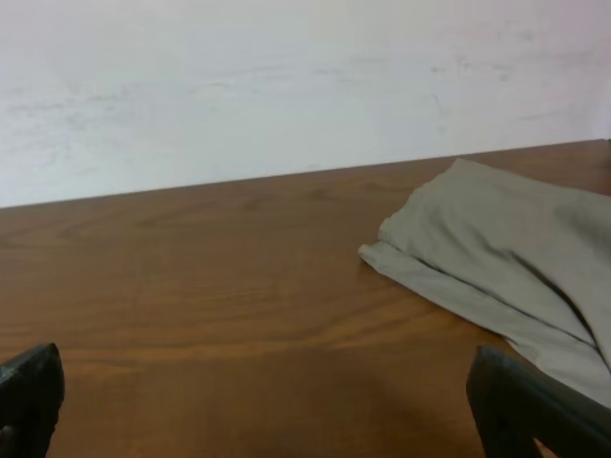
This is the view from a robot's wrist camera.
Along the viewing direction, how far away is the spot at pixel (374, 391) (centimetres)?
28.8 centimetres
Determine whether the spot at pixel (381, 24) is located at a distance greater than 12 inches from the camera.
Yes
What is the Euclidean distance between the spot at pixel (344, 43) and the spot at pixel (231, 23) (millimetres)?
145 millimetres
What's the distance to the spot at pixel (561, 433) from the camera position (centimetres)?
7.2 centimetres
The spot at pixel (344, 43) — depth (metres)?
0.529 metres
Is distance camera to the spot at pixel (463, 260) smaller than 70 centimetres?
Yes
